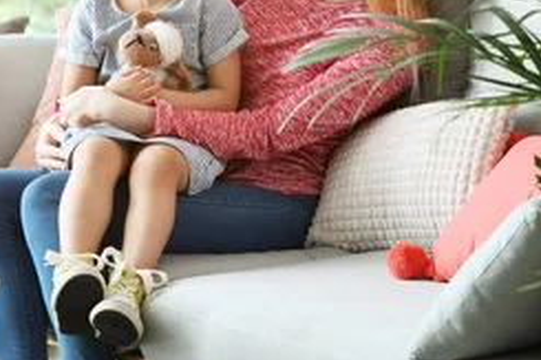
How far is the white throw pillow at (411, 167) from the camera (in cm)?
328.3
